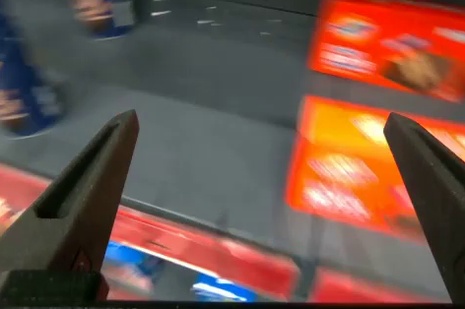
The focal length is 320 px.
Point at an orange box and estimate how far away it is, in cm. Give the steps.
Pixel: (423, 47)
Edges: (401, 89), (420, 1)
Size in the image = √((420 − 401)² + (89 − 1)²) = 90 px
True size ≈ 10.6 cm
Depth = focal length × true size / size in the image = 320 × 10.6 / 90 = 37.7 cm
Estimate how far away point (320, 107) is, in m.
0.238
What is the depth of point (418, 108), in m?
0.389
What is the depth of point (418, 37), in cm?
37.4
